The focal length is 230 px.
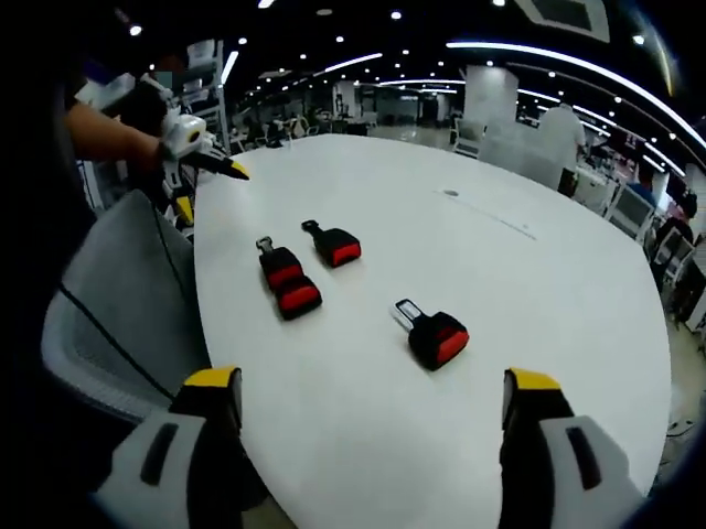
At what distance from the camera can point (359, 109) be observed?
5.28 metres

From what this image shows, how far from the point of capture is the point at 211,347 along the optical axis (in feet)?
0.75

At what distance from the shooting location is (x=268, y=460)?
139 mm

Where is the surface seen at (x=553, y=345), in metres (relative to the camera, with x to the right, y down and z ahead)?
(0.248, 0.098, 0.212)

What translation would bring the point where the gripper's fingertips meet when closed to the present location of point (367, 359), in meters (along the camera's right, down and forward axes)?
(0.004, 0.030, 0.098)

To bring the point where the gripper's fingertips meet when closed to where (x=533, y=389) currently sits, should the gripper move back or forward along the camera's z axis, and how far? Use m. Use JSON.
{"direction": "back", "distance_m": 0.059}

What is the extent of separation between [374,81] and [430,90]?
1.72 meters

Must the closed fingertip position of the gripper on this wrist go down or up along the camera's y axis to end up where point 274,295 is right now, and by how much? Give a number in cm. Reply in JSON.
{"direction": "up", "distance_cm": 2.6}

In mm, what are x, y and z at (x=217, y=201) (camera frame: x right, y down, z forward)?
(-447, -215, 617)

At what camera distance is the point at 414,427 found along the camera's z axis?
0.17m

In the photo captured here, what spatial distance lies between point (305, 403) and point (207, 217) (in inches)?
21.97

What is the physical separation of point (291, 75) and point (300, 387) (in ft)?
24.04

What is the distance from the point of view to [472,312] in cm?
26.6

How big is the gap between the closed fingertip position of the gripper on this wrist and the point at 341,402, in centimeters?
8.9

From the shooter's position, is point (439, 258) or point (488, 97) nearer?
point (439, 258)

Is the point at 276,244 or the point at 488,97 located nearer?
the point at 276,244

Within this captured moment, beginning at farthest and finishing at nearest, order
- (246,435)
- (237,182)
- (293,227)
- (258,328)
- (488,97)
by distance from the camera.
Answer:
1. (488,97)
2. (237,182)
3. (293,227)
4. (258,328)
5. (246,435)

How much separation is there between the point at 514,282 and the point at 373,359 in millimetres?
249

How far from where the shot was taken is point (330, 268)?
33.8cm

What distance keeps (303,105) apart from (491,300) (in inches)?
272.45

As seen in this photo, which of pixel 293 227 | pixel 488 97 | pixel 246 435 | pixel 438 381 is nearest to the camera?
pixel 246 435

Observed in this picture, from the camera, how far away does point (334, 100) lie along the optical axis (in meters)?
5.25

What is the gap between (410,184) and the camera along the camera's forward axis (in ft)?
2.05

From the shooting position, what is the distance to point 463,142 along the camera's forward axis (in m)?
2.72

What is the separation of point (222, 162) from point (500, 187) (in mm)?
786

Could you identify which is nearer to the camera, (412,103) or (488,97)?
(488,97)

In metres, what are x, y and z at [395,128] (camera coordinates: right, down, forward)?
(0.860, -3.409, 4.876)
